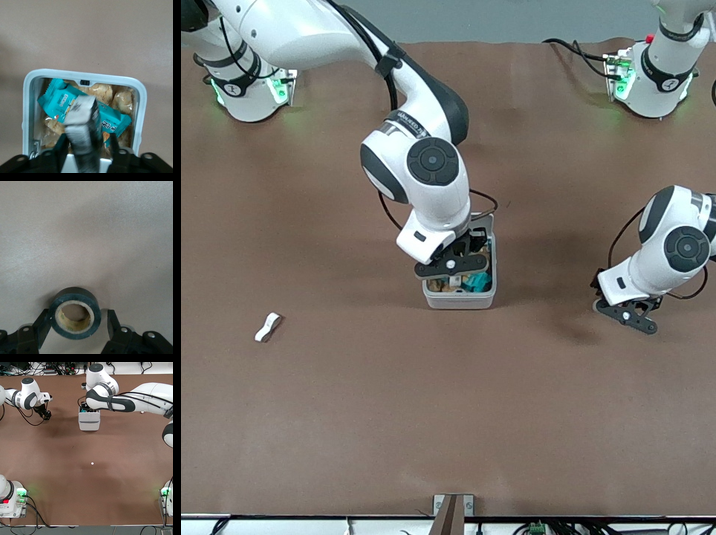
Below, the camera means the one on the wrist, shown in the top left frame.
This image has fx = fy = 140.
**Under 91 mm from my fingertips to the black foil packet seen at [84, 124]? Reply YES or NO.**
YES.

